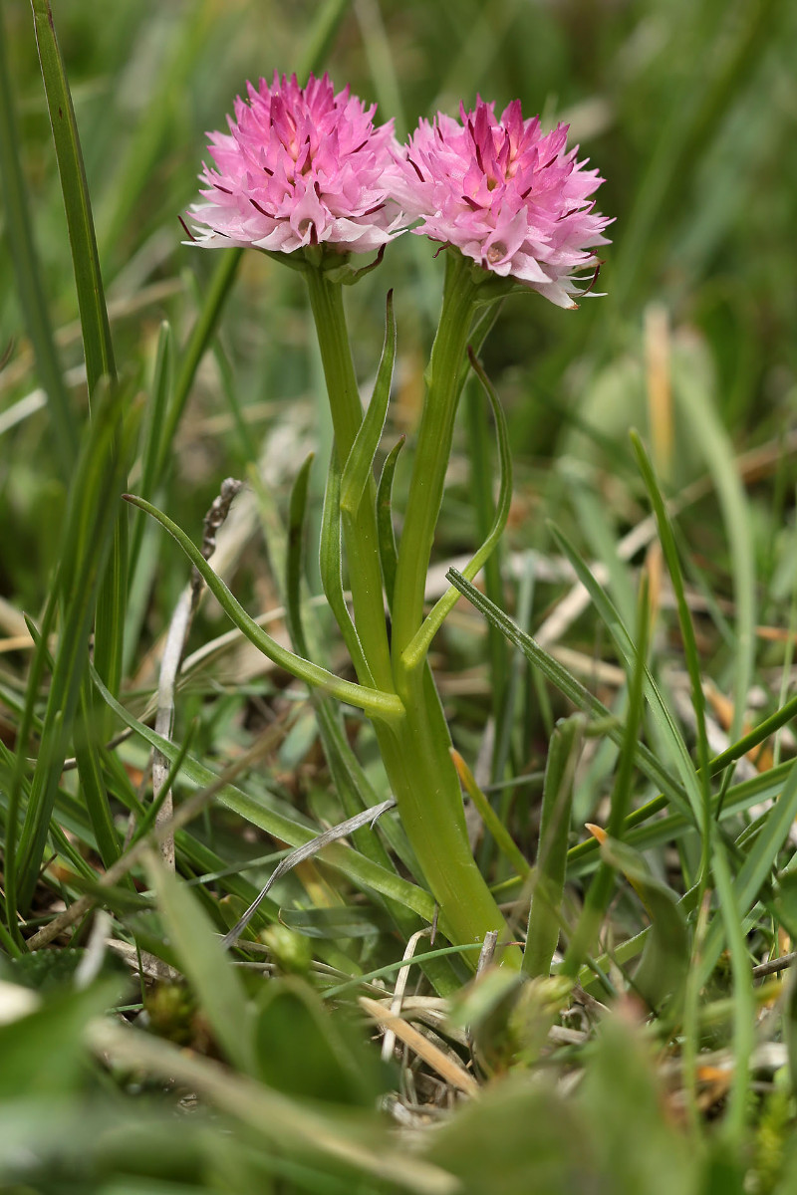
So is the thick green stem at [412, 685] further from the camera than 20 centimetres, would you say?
no
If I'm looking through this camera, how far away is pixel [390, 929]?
16.2 centimetres
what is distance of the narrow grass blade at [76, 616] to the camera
13.3 centimetres
